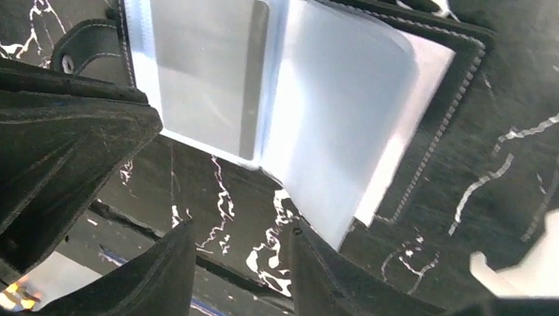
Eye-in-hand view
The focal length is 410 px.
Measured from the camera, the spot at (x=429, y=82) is 0.160m away.
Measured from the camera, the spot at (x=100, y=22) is 0.202m away.
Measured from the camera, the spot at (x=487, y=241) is 0.198m away.
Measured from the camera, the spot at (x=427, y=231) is 0.208m away.
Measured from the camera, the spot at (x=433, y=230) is 0.206m away.
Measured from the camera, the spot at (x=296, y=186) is 0.204m away.
